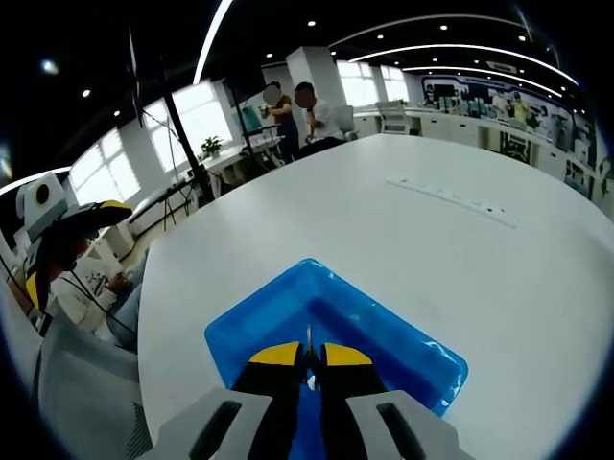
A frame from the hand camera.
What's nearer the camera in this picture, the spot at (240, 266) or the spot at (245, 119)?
the spot at (240, 266)
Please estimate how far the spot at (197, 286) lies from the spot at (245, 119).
176.1 cm
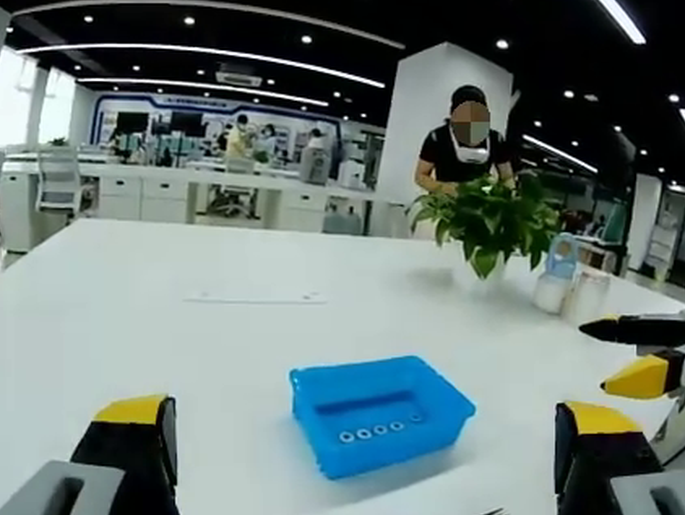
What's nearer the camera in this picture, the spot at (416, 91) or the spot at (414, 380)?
the spot at (414, 380)
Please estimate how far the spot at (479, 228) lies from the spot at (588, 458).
73.7 cm
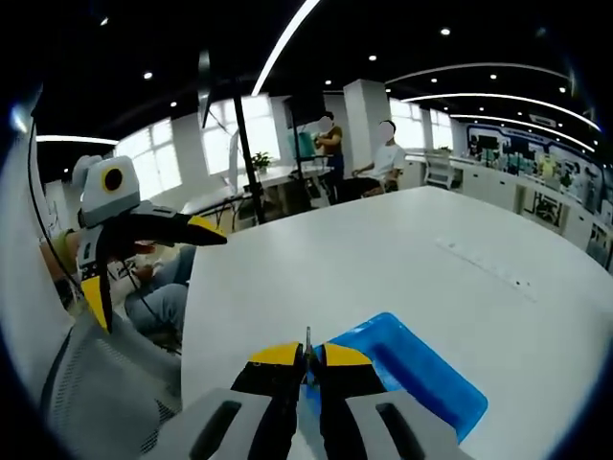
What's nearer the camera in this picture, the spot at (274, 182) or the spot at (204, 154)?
the spot at (274, 182)
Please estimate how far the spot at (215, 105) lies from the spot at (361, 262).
440.8 cm
